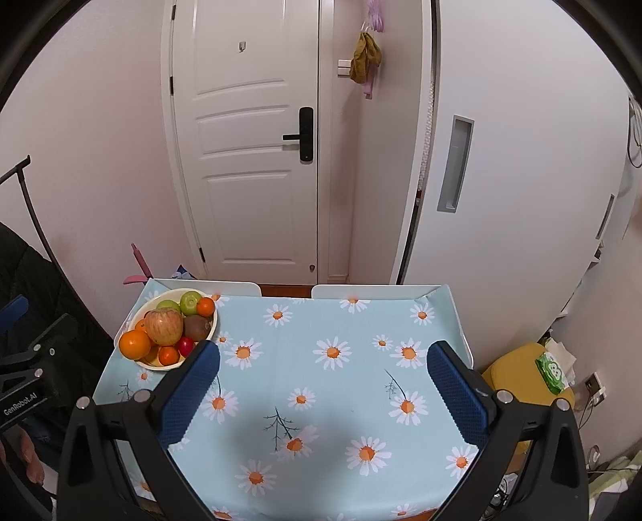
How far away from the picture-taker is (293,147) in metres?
1.07

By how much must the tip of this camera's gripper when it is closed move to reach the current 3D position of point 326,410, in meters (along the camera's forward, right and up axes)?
(0.188, 0.006, -0.161)

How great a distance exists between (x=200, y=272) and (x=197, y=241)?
23.5 centimetres

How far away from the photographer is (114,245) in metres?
0.74

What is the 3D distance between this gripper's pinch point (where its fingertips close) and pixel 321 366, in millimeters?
274

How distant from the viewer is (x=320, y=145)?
3.504ft

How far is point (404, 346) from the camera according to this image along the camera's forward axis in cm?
40.7

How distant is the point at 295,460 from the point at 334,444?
0.06 meters

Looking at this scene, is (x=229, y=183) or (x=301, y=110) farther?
(x=229, y=183)

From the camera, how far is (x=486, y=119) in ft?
1.04

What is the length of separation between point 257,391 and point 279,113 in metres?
1.13

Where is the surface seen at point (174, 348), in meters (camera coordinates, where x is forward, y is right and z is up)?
(0.350, -0.250, -0.128)

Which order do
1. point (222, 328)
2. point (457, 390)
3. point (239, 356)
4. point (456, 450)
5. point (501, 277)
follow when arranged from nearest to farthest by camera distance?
point (457, 390) → point (456, 450) → point (239, 356) → point (222, 328) → point (501, 277)

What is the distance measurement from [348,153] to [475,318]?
910 millimetres

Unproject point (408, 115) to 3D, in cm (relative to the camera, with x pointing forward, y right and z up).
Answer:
(37.4, 16.4, 29.8)

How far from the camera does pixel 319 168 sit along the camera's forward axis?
3.744 feet

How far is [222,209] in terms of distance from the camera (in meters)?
1.28

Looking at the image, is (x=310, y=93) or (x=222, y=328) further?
(x=310, y=93)

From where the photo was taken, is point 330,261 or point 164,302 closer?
point 164,302

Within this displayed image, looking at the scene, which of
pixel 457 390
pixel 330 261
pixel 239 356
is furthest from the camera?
pixel 330 261

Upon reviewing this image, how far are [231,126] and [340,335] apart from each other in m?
1.11

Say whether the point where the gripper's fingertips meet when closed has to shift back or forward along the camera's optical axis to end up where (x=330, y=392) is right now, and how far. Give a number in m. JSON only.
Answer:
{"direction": "forward", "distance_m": 0.211}

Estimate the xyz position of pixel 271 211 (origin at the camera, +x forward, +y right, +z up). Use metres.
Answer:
(1.295, -0.270, 0.340)

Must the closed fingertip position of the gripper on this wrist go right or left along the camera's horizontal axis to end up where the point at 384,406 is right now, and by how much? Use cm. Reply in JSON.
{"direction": "right", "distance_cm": 9.3}

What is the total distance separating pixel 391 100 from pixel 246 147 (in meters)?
0.84

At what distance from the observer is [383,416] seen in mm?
306

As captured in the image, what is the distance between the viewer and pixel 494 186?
403 millimetres
